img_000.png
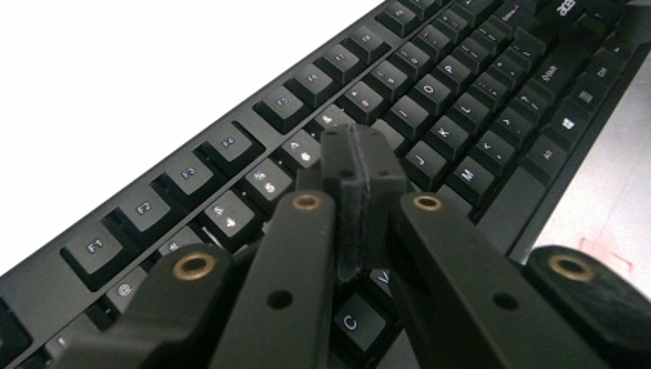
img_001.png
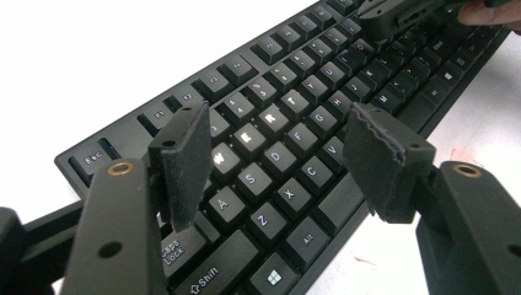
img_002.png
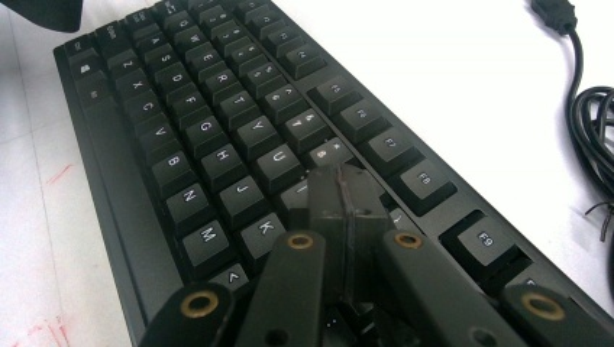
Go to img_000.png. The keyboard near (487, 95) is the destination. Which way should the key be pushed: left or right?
right

